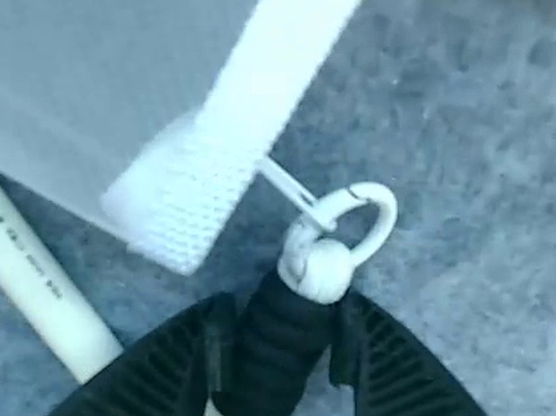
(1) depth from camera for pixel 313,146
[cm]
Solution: 12.6 centimeters.
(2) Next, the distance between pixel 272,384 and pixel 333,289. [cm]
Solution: 2.4 centimeters.
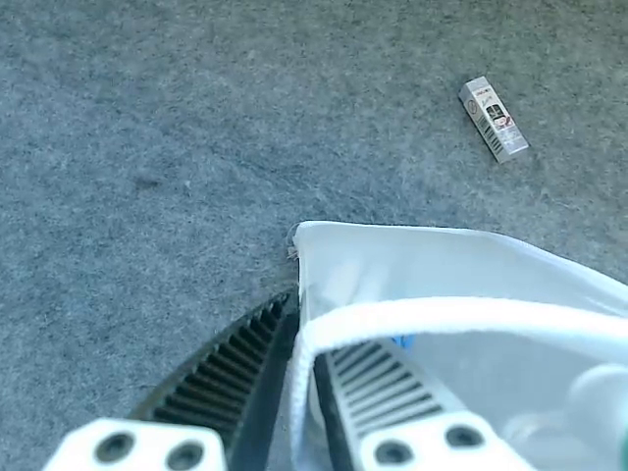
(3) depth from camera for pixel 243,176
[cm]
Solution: 29.6 centimeters.
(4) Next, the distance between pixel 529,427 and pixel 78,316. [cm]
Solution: 26.6 centimeters.
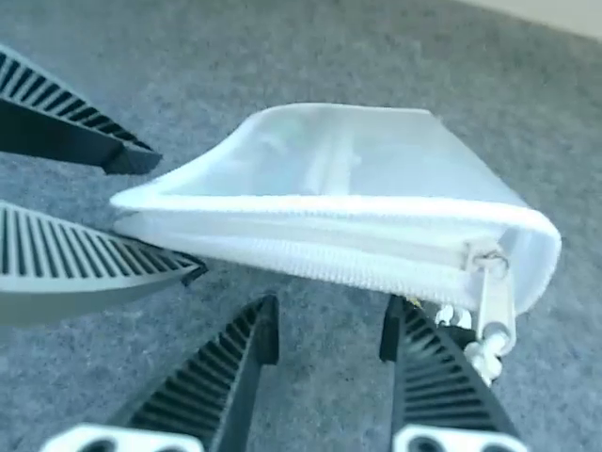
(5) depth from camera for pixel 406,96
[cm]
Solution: 33.0 centimeters.
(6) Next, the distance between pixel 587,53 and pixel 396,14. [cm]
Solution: 17.6 centimeters.
